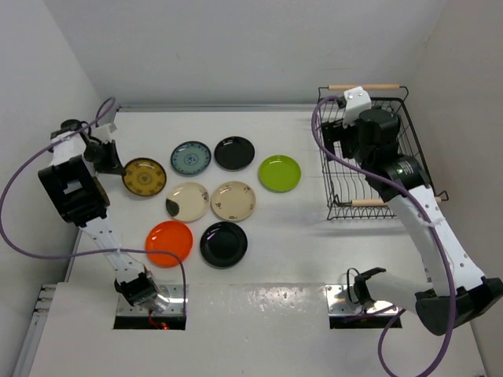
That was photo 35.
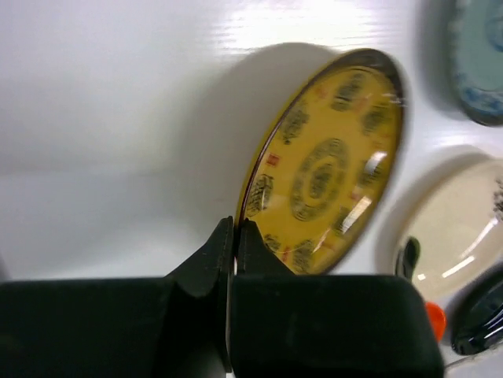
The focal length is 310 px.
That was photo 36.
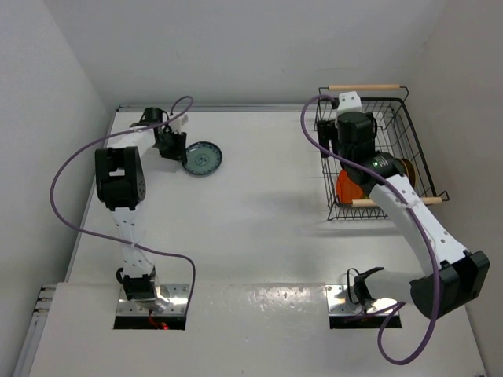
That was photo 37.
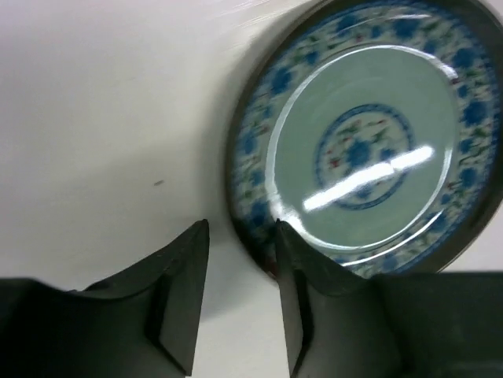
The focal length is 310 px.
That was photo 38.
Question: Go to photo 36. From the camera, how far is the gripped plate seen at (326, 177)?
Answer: 0.204 meters

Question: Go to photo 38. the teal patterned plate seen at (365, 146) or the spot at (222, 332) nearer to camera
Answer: the teal patterned plate seen at (365, 146)

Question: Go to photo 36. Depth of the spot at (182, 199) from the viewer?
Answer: 0.186 meters

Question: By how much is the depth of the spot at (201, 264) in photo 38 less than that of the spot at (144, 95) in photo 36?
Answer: 0.021 meters

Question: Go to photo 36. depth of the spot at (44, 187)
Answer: 0.157 meters

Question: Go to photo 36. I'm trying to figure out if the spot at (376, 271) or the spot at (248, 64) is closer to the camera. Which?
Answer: the spot at (248, 64)

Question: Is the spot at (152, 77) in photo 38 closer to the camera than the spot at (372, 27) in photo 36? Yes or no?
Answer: yes

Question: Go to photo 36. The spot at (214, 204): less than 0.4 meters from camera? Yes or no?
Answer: yes

